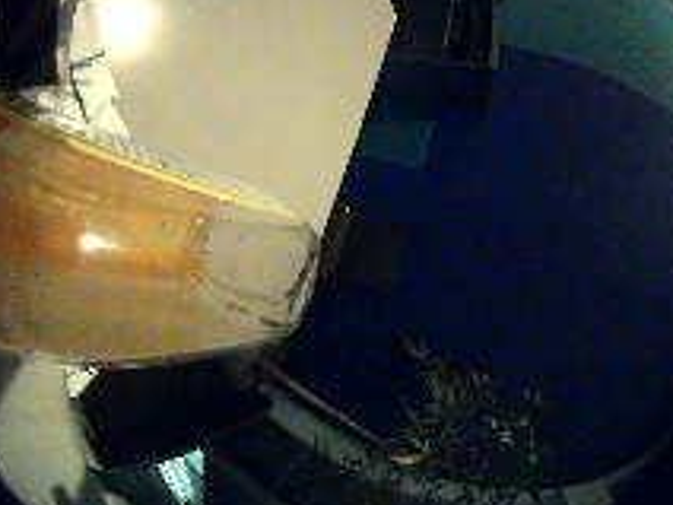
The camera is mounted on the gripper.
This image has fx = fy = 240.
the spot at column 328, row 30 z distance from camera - 0.29 m
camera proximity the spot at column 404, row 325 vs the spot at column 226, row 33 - the spot at column 226, row 33
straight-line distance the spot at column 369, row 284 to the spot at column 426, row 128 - 1.03 m
